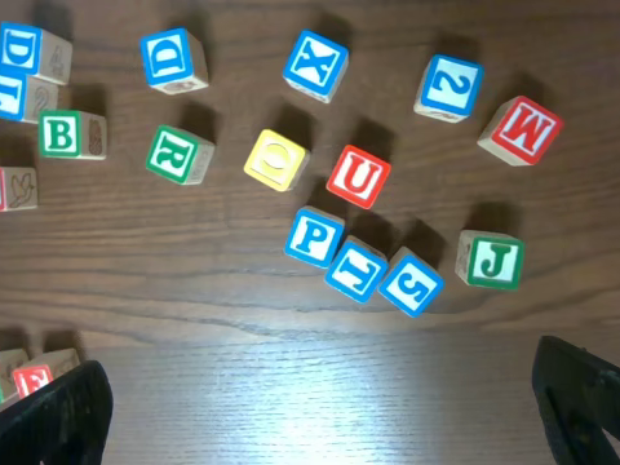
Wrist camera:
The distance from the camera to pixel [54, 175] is 31 cm.
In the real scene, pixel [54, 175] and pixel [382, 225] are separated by 24 cm, point to point.
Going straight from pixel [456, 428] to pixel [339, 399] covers 9 cm.
